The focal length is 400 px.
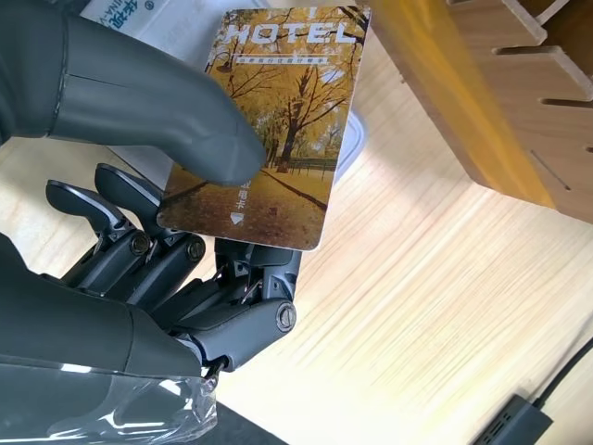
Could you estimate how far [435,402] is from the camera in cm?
33.7

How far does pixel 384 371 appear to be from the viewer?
1.021 feet

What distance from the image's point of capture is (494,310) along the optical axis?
0.34 meters

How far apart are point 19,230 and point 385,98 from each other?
0.778 feet

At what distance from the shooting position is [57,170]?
20.7 centimetres

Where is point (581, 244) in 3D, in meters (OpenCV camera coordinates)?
(0.232, 0.018, 0.349)

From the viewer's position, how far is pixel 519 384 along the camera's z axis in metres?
0.36

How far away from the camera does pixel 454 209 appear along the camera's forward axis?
306mm

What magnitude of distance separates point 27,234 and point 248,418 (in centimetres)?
19.1

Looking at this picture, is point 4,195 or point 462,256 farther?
point 462,256

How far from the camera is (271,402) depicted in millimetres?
283

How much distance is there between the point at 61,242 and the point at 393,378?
256 mm

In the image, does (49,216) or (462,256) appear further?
(462,256)

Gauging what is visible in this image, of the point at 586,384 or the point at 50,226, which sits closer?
the point at 50,226

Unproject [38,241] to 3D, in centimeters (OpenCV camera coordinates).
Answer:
(-14.7, 1.1, 21.2)

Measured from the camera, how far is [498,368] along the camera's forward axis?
352mm

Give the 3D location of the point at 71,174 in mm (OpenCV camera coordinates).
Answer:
(-124, -26, 209)

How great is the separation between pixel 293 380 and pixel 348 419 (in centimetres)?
6.2

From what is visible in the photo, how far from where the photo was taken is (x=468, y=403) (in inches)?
13.76

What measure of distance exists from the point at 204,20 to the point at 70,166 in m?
0.11
